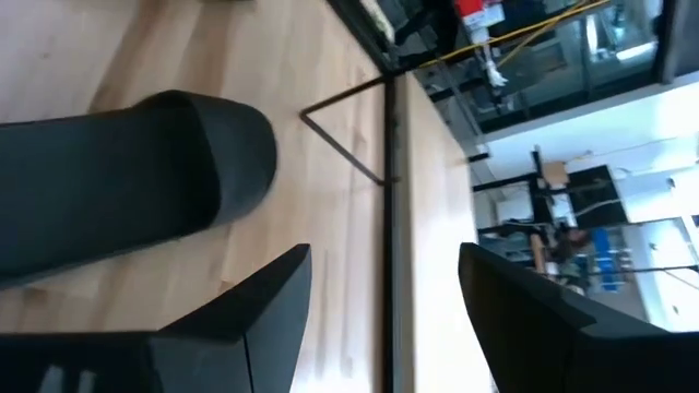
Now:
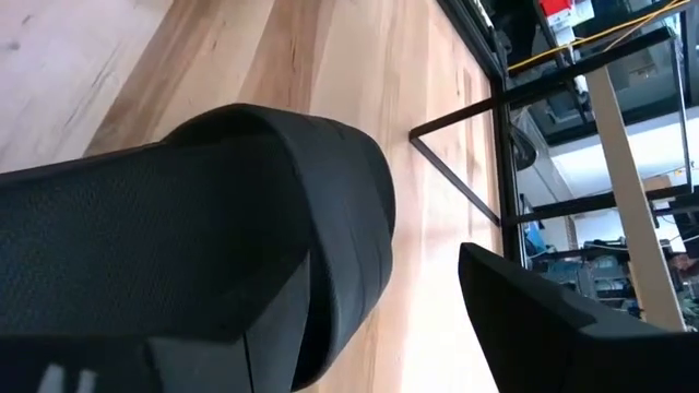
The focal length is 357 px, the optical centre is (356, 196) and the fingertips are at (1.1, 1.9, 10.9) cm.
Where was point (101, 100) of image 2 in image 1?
[90, 85]
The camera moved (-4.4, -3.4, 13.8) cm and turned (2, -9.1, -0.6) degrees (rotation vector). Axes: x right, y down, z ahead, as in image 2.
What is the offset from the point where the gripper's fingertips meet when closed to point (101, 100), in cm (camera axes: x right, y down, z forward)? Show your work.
In image 1: (90, 85)
Lens distortion: small
Without the rotation = (90, 85) rotated by (-2, 9.1, 0.6) degrees = (172, 106)
Shift in x = 172 - 101 = 71 px
Pixels from centre = 172 - 356 = -184 px
Depth = (focal length * move right - pixels from centre * move ahead) / shift = (357 * (-4.4) - (-184) * 13.8) / 71 = (-1570.8 - (-2539.2)) / 71 = 968.4 / 71 = 13.6 cm
Right of the camera = (x - centre x) * depth / focal length = (101 - 356) * 13.6 / 357 = -9.7 cm
Down from the camera = (y - centre y) * depth / focal length = (100 - 196) * 13.6 / 357 = -3.7 cm
Offset = (right, down, depth) - fingertips = (-9.7, -3.7, 13.6) - (1.1, 1.9, 10.9) = (-10.8, -5.6, 2.7) cm
Between the fingers? no
